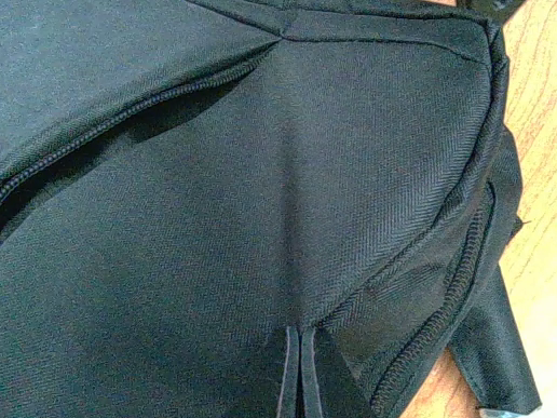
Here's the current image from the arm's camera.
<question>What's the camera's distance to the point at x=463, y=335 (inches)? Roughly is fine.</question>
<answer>7</answer>
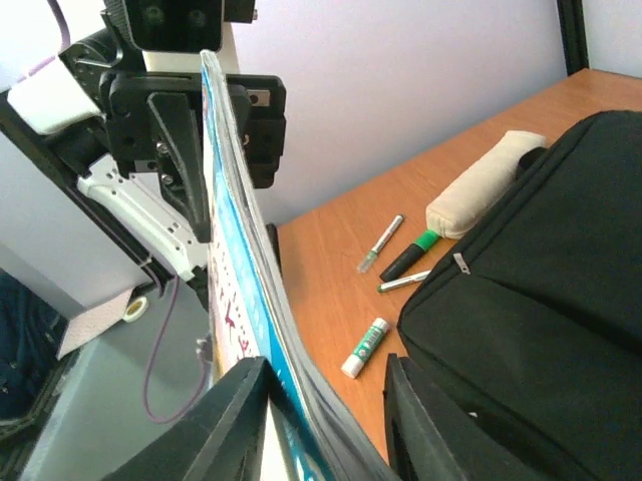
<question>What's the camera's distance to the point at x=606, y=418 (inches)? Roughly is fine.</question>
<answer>11</answer>
